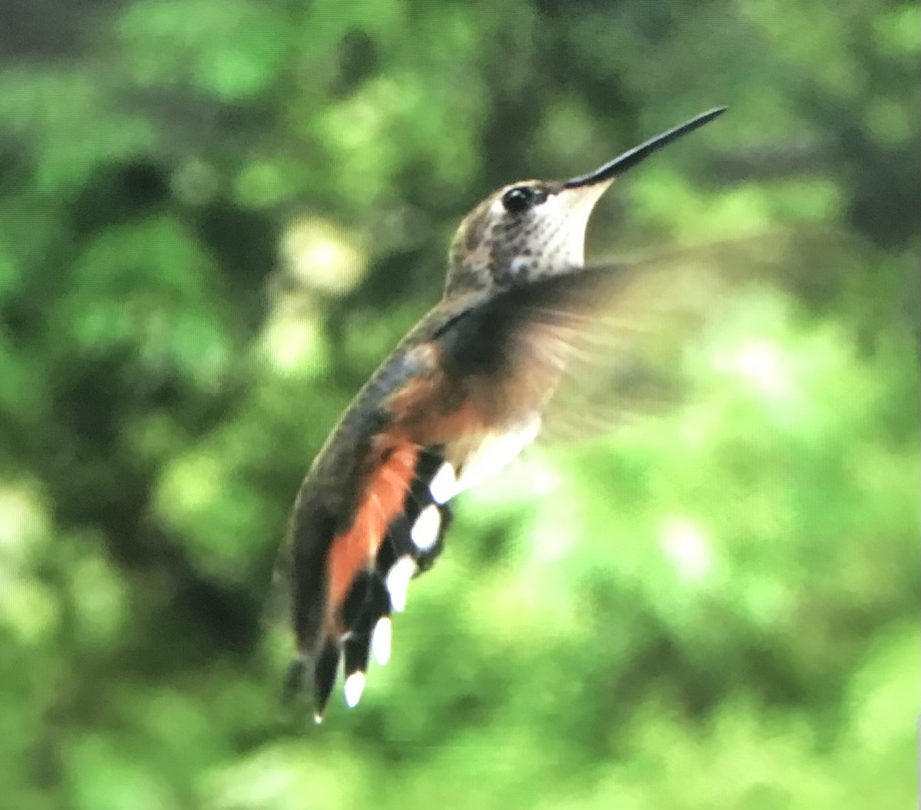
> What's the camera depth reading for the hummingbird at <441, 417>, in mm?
179 millimetres
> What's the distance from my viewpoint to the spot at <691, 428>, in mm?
199 millimetres
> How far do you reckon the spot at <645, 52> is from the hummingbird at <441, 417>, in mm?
53 millimetres
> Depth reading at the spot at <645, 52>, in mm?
203 millimetres
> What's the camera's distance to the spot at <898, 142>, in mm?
205 millimetres
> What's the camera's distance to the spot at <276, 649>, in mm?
200 millimetres
